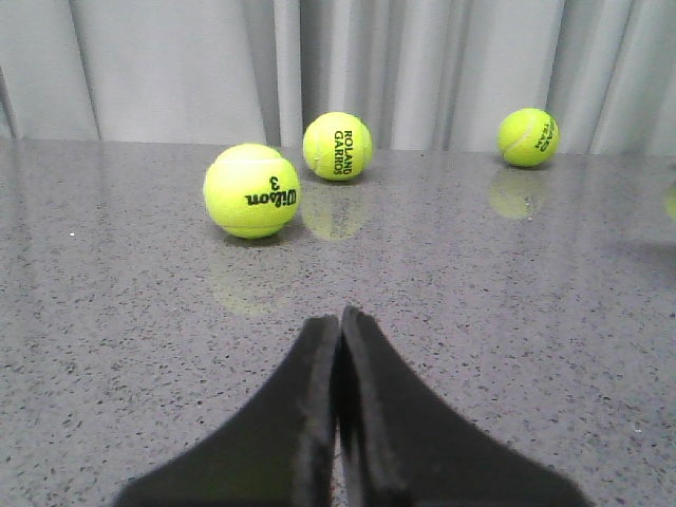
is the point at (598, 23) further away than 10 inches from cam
Yes.
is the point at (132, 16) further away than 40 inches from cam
No.
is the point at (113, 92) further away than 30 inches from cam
No.
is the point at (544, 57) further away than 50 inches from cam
No.
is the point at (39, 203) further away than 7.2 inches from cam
Yes.
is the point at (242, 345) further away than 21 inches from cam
No.
